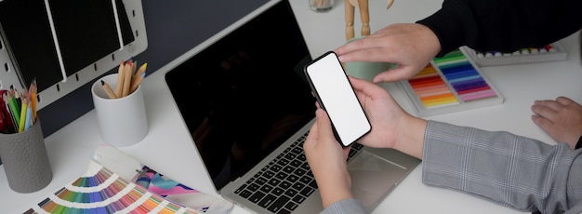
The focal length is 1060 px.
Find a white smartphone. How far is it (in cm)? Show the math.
Location: (337, 98)
Endpoints: (318, 58), (357, 140)
Apparent size = sqrt((357 - 318)^2 + (140 - 58)^2) = 91 px
True size: about 13.3 cm
Depth = focal length * true size / apparent size = 1060 * 13.3 / 91 = 154.9 cm
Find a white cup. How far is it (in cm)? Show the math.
Location: (120, 114)
Endpoints: (100, 78), (135, 142)
Apparent size = sqrt((135 - 100)^2 + (142 - 78)^2) = 73 px
True size: about 11.2 cm
Depth = focal length * true size / apparent size = 1060 * 11.2 / 73 = 162.6 cm
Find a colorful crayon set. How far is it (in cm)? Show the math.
Location: (450, 86)
Endpoints: (403, 87), (492, 85)
Apparent size = sqrt((492 - 403)^2 + (87 - 85)^2) = 89 px
True size: about 14.9 cm
Depth = focal length * true size / apparent size = 1060 * 14.9 / 89 = 177.5 cm
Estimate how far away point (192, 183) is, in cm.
159.8
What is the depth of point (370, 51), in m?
1.66
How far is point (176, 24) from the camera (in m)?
1.86
